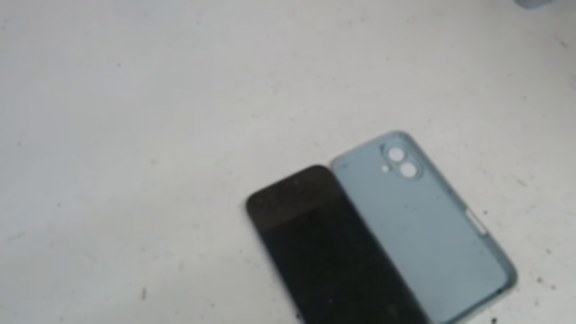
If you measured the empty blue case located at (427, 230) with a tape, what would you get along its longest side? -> 15.3 cm
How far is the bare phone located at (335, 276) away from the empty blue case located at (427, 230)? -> 8.1 cm
